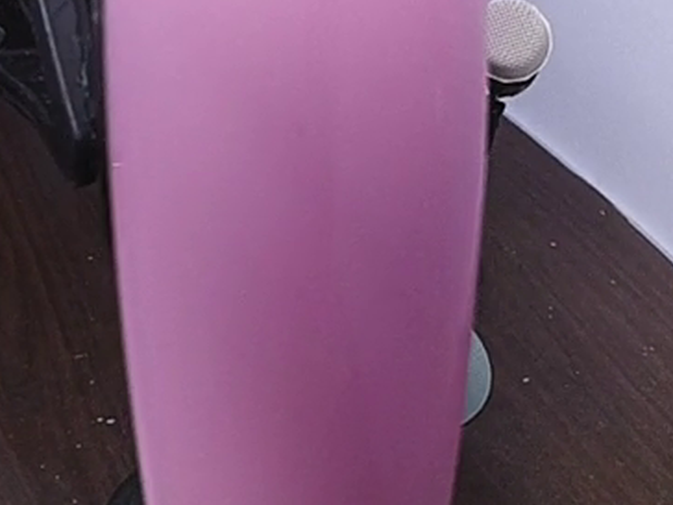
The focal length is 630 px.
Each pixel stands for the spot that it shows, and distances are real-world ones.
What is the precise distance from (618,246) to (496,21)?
393 mm

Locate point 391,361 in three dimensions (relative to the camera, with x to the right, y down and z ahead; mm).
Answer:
(5, 10, 55)

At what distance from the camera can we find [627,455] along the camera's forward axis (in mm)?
443

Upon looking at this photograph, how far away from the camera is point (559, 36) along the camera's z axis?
2.290ft

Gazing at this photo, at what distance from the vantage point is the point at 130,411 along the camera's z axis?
0.382 metres

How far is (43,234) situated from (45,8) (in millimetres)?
401

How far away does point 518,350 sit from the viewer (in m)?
0.495

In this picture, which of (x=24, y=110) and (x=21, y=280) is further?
(x=21, y=280)

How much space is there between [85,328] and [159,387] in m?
0.394

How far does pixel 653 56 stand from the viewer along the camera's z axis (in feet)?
2.010

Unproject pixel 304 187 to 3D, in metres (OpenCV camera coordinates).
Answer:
(-0.003, -0.005, 0.049)

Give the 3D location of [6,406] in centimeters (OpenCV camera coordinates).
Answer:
(-21.0, 10.2, 35.7)

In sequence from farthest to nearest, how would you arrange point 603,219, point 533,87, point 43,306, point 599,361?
point 533,87, point 603,219, point 599,361, point 43,306

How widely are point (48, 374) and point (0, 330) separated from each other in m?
0.053

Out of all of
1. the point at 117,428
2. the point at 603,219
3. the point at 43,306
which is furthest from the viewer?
the point at 603,219

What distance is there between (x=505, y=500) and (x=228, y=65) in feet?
1.364

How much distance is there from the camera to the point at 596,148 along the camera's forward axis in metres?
0.709

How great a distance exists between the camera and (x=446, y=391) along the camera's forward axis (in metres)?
0.061

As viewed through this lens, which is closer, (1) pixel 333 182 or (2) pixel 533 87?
(1) pixel 333 182

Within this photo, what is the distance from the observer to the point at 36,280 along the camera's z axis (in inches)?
16.99

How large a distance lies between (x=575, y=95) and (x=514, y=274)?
0.942ft

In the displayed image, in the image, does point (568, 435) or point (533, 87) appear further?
point (533, 87)

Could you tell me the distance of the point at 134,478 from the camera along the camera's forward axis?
13.74 inches
